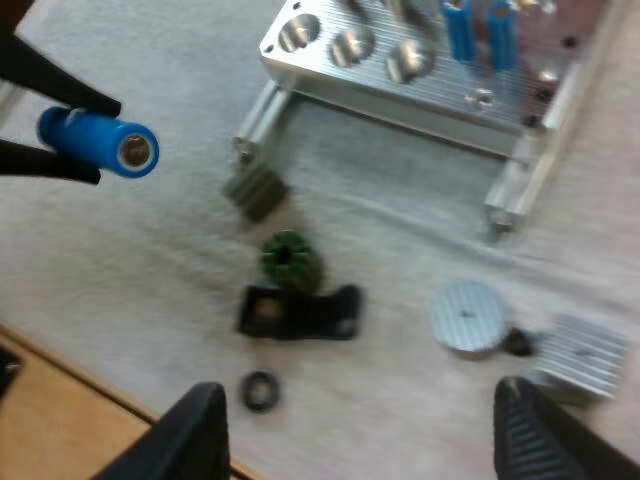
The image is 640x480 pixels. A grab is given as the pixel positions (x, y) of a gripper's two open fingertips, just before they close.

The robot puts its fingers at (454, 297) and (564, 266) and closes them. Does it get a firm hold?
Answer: No

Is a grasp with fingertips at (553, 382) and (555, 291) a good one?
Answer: No

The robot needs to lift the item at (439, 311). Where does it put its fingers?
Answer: [[422, 336], [533, 312]]

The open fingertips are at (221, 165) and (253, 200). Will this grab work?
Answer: No

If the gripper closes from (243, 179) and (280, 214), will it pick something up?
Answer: Yes

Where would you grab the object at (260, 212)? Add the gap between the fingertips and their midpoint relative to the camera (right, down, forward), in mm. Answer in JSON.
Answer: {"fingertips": [[242, 242], [271, 157]], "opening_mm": 80, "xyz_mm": [-59, -43, 510]}

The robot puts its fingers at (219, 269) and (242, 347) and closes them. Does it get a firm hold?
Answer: No

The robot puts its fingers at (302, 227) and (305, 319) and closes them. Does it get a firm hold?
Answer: Yes

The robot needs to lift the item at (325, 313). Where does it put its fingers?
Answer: [[232, 286], [335, 266]]

